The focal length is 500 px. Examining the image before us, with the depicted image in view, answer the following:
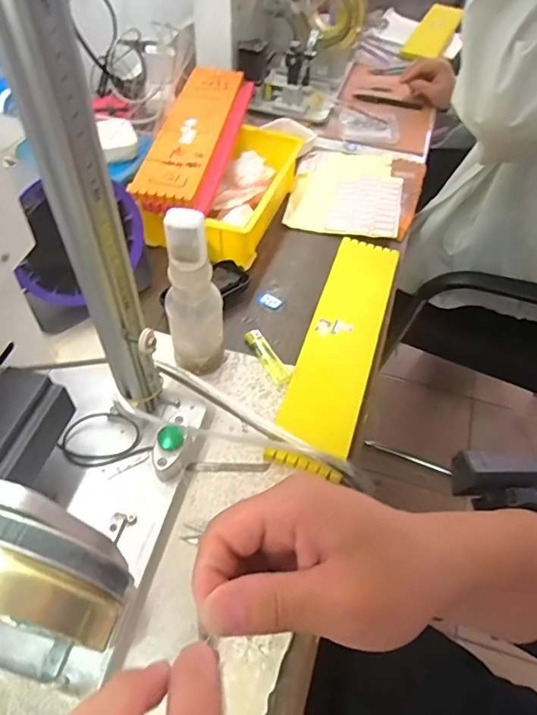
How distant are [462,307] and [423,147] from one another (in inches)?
11.43

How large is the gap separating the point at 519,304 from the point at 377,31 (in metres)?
0.733

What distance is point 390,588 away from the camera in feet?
0.722

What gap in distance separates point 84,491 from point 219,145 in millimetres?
489

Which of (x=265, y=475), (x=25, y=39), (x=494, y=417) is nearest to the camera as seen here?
(x=25, y=39)

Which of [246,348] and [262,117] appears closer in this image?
[246,348]

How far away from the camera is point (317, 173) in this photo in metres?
0.809

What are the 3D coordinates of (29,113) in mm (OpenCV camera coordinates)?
(-121, -123, 250)

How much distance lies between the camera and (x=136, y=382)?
1.467ft

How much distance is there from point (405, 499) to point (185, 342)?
3.131 ft

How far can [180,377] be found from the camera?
1.635 ft

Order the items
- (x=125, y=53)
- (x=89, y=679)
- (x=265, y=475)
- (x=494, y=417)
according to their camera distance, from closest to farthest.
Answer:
(x=89, y=679)
(x=265, y=475)
(x=125, y=53)
(x=494, y=417)

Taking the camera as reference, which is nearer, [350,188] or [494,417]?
[350,188]

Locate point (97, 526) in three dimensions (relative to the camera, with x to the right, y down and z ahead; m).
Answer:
(-0.150, 0.148, 0.433)

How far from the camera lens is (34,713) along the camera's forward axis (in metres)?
0.350

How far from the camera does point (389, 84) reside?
3.227 ft

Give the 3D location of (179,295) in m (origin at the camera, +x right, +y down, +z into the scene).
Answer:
(-0.087, -0.061, 0.483)

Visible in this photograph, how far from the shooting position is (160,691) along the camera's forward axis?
192 mm

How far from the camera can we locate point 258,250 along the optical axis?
684mm

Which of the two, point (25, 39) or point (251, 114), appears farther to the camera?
point (251, 114)

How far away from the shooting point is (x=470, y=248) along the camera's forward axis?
2.616ft

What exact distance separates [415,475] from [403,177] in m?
0.771

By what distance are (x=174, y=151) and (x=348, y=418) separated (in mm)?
420
